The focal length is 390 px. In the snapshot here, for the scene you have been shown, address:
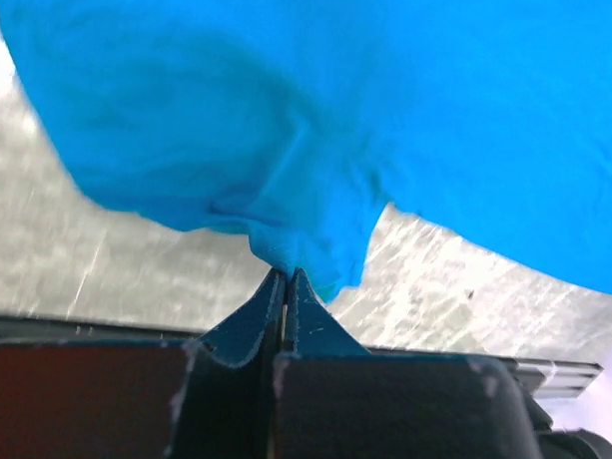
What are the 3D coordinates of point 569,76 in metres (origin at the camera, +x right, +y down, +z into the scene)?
(0.180, -0.105, 0.264)

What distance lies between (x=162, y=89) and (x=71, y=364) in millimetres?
165

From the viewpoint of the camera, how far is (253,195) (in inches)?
8.40

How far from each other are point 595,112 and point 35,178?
1.208ft

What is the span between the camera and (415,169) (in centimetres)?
25.3

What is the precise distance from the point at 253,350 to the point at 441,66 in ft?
0.683

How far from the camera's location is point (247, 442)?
2.51 inches

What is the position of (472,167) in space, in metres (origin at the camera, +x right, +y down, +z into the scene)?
(0.117, -0.044, 0.274)

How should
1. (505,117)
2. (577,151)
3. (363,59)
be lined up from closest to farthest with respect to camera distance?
(363,59) → (505,117) → (577,151)

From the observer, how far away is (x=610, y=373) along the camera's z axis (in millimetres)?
637

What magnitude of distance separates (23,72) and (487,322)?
42.5 cm

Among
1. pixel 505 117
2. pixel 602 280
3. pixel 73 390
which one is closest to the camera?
pixel 73 390

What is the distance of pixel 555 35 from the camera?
240mm

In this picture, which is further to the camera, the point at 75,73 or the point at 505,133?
the point at 505,133

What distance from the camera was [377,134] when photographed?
229 mm

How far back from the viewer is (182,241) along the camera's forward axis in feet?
0.715

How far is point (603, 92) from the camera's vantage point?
286 mm

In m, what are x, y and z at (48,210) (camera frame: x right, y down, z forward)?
(-0.121, -0.009, 0.181)

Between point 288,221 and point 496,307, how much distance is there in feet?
0.920

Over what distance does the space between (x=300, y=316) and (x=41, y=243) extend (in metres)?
0.159

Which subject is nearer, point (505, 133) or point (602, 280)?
point (505, 133)

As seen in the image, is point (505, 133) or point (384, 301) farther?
point (384, 301)

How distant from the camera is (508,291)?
390 mm
